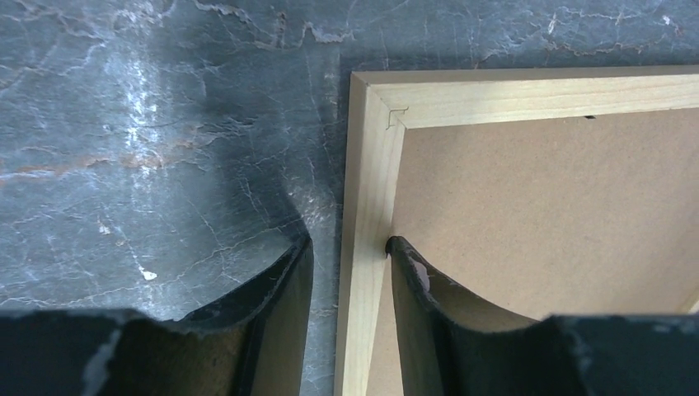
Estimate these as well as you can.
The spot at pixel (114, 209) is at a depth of 11.7 cm.
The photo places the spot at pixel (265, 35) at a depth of 10.4 cm.
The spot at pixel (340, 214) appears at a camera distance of 14.9 cm.
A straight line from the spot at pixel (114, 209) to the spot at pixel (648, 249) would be 30.3 cm long.
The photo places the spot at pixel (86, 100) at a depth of 9.8 cm.
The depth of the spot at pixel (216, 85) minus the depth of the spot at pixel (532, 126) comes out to -4.1 cm.
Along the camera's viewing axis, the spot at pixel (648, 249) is 23.7 cm out.
